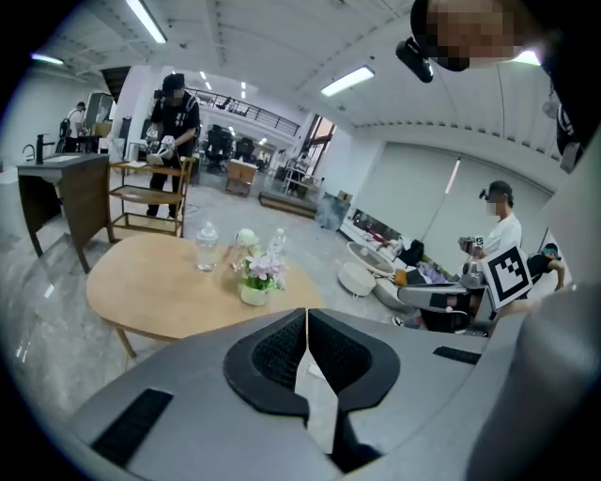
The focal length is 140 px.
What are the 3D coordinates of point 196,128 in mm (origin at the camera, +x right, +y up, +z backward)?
(-997, 1028, -938)

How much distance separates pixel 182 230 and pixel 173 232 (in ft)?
0.403

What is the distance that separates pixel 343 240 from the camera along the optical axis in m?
3.098

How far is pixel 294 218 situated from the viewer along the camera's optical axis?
3.160m

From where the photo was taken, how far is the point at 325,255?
2.120 meters

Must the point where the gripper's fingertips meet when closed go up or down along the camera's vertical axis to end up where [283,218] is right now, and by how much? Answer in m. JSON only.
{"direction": "up", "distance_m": 0.459}

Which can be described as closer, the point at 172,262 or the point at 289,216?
the point at 172,262

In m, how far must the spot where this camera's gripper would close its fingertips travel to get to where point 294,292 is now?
0.541

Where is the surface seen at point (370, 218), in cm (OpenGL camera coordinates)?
(149.5, 44.5, -300.0)

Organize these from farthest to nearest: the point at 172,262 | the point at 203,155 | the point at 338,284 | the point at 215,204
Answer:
the point at 203,155
the point at 215,204
the point at 338,284
the point at 172,262

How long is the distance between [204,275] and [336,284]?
1.376 metres

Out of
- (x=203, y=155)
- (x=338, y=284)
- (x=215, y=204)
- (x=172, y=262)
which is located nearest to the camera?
(x=172, y=262)

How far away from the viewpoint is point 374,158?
2.853 metres

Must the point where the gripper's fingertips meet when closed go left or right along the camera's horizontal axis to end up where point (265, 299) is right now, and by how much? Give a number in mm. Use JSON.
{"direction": "left", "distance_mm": 147}

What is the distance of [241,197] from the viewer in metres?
3.038

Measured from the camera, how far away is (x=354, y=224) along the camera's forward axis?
328.9 centimetres

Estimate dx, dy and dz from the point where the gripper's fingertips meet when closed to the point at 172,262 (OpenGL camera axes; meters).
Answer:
(-0.546, -0.047, -0.347)

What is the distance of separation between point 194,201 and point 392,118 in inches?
160.85

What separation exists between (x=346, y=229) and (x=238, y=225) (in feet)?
8.108

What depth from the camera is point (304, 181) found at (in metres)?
4.444

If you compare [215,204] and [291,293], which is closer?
[291,293]

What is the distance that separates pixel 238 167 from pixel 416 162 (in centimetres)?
366.2

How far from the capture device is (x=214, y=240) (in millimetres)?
475

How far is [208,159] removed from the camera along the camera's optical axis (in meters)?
3.084

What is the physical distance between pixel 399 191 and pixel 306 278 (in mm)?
2845

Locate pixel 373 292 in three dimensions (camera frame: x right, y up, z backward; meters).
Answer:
(0.893, -0.700, -1.655)
